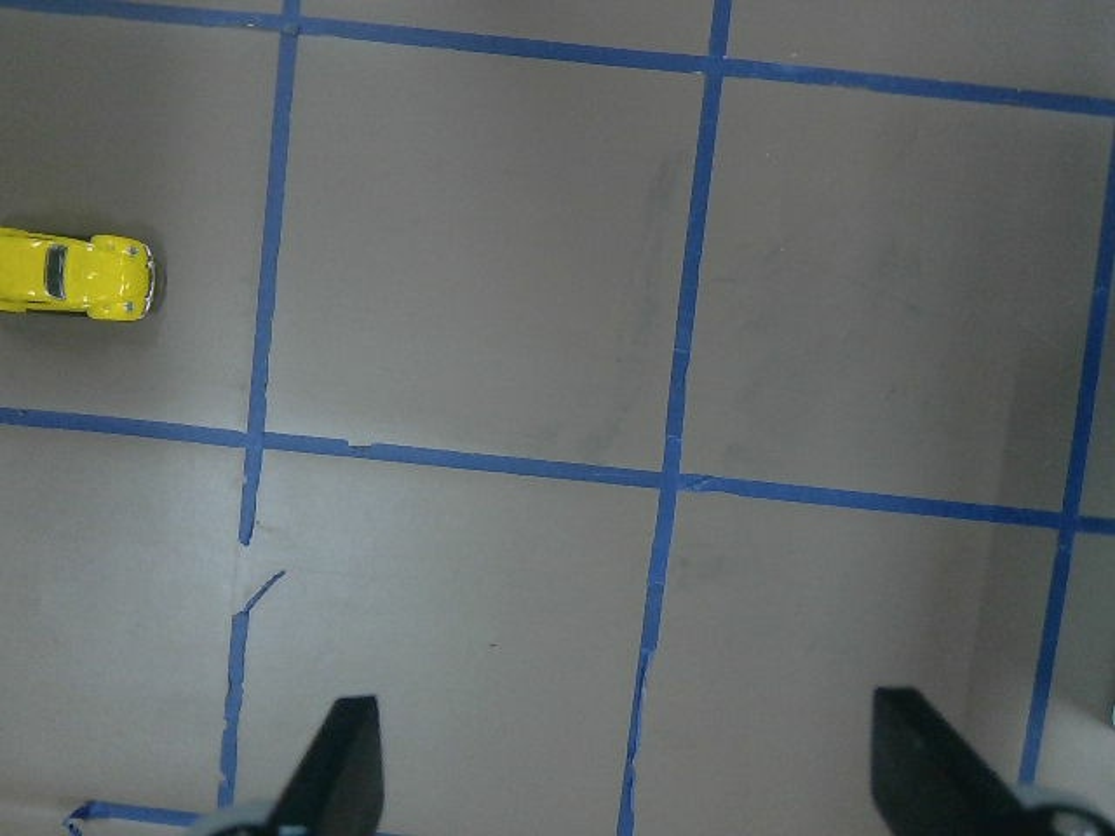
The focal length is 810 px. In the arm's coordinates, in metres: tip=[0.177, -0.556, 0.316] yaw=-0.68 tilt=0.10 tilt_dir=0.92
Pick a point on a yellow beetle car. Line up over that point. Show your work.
Yellow beetle car: pixel (98, 277)
Going straight down, the gripper lands at: (585, 510)
Gap right in the image ≈ -0.266 m
Gap up in the image ≈ 0.138 m
Image right, in the arm's axes = (cos(yaw), sin(yaw)) = (cos(-0.68), sin(-0.68)) = (0.778, -0.629)
Image up, in the arm's axes = (-sin(yaw), cos(yaw)) = (0.629, 0.778)
Move = gap right * image right + gap up * image up = -0.266 * (0.778, -0.629) + 0.138 * (0.629, 0.778) = (-0.120, 0.275) m
Target = tip + move = (0.177, -0.556) + (-0.120, 0.275) = (0.057, -0.281) m
Length of the move = sqrt((-0.120)^2 + 0.275^2) = 0.300 m
Lined up before moving (within 0.02 m)? 0.300 >= 0.02, so no
